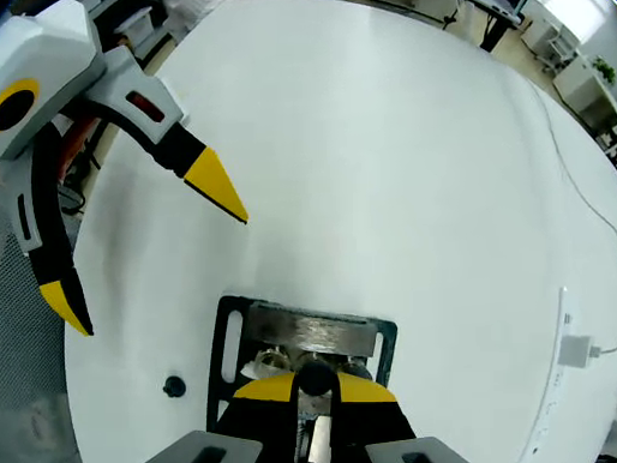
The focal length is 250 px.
Give the 3D distance separating the dark rubber stopper near <316, 378> and the spot at <289, 331>. I need it in cm. Leave out the unit.
Answer: 3.3
Tell me the depth offset from the dark rubber stopper near <316, 378> to the spot at <443, 366>. I need it in cm. Leave out the unit.
Answer: 6.4
Tell me whether the spot at <491, 259> is closer to the camera than the spot at <289, 331>. Return a boolean.
Answer: False
From where the camera stands, is the spot at <521, 287> or the spot at <150, 94> closer?
Answer: spot at <150, 94>
From this vantage point, how far off is the spot at <94, 206>, in cm? Leave out the unit.
Answer: 19.2
Need depth of the spot at <413, 215> from the camera. I need it in cm. Leave out the unit.
Answer: 20.7
